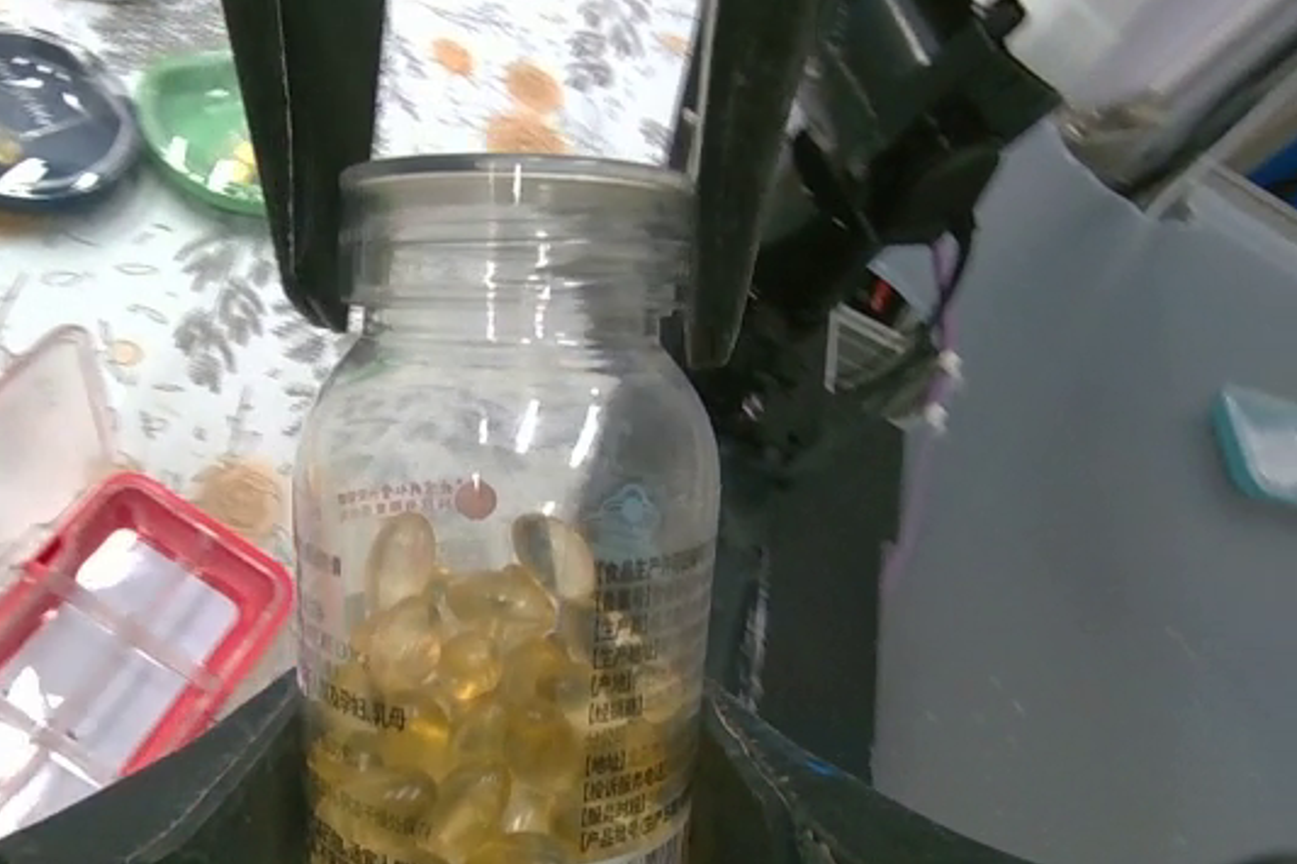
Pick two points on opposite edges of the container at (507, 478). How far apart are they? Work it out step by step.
Real size ≈ 4.7 cm
Edges: (300, 592), (709, 592)
Apparent size = 709 - 300 = 409 px
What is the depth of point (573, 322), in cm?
9.6
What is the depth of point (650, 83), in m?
0.471
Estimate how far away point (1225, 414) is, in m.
0.521
